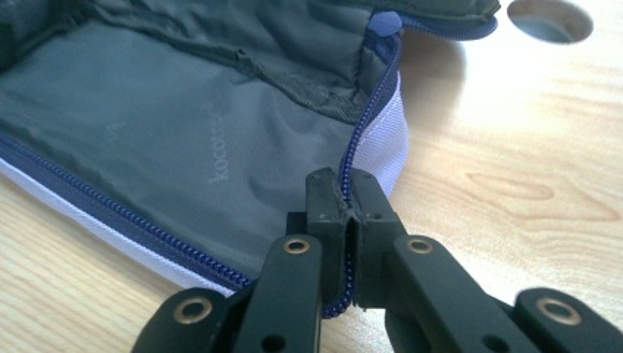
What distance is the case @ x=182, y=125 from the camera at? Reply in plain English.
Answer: The case @ x=182, y=125 lies at roughly 14.4 centimetres from the camera.
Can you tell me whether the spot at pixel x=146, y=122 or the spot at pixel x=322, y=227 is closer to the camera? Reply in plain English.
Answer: From the camera's viewpoint, the closer of the spot at pixel x=146, y=122 and the spot at pixel x=322, y=227 is the spot at pixel x=322, y=227.
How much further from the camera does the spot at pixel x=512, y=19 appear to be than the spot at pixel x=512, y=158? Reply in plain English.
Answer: The range offset of the spot at pixel x=512, y=19 beyond the spot at pixel x=512, y=158 is 5.4 centimetres.
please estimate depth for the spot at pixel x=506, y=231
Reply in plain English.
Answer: The spot at pixel x=506, y=231 has a depth from the camera of 12.9 centimetres.
